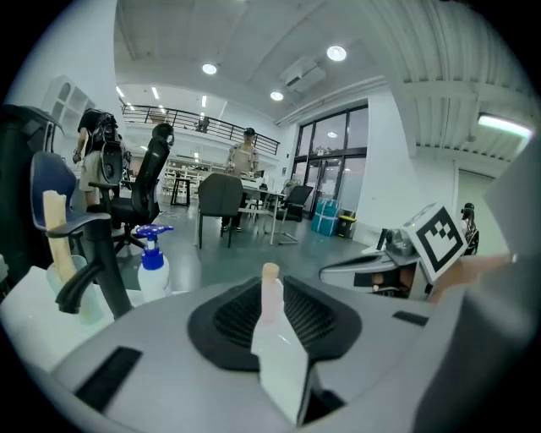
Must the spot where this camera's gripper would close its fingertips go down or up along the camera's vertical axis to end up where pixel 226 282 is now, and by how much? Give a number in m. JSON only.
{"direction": "down", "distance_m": 0.460}

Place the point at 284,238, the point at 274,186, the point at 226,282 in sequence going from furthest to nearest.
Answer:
1. the point at 274,186
2. the point at 284,238
3. the point at 226,282

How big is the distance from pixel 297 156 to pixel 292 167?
0.59 metres

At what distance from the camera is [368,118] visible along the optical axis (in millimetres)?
2869

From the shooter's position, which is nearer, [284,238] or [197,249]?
[197,249]

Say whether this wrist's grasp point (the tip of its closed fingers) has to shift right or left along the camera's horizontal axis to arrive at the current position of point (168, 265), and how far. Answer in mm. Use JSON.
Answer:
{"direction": "left", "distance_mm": 151}

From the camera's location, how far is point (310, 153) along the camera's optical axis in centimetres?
489.9

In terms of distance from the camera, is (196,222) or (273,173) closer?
(196,222)

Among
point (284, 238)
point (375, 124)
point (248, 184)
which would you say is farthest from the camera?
point (375, 124)

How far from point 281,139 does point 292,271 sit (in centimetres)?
661.3

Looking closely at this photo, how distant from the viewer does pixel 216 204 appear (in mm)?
1126

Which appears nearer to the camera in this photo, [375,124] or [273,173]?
[375,124]

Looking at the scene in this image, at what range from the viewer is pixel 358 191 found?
3.31m

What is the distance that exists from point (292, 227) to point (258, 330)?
2.90 metres

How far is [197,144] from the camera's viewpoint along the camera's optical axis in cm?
439.1

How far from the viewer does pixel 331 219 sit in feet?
9.41

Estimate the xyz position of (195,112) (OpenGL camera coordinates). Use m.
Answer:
(-3.382, 4.672, -4.360)

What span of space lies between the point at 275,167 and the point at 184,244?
19.517 ft

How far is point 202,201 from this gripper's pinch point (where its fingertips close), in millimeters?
1143

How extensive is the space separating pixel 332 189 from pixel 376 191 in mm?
1590

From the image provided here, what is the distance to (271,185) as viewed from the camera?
241.53 inches

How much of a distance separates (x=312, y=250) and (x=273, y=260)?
760mm

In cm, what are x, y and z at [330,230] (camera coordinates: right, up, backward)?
(146.0, -37.9, -288.7)

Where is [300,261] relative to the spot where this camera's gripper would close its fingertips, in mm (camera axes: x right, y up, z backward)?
(347, -499, -1313)

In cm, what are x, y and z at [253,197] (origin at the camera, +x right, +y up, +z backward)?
(-23.4, 23.7, -172.3)

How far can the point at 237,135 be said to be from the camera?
5166mm

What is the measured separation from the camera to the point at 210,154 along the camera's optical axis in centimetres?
515.4
